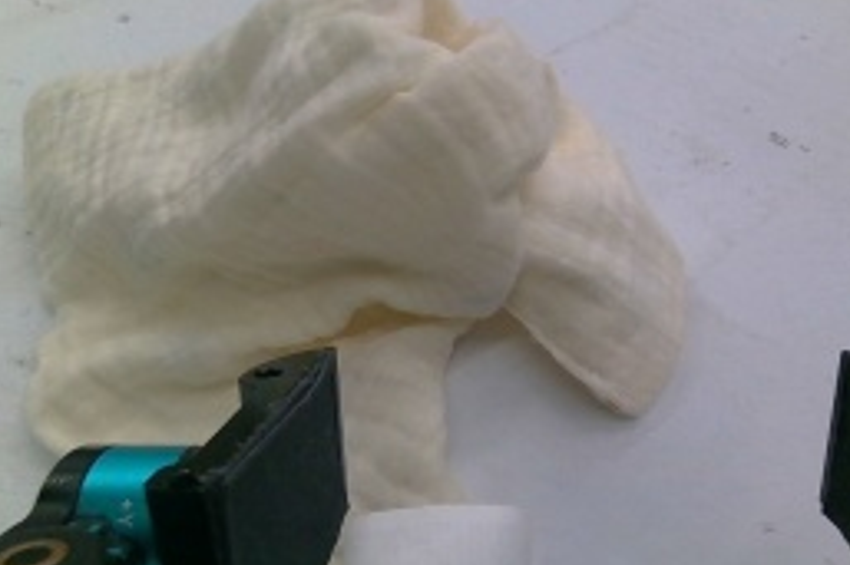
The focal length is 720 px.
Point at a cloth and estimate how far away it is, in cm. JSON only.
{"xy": [342, 183], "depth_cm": 14.9}
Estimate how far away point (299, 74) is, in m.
0.150
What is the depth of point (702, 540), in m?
0.165
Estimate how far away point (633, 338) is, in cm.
18.4
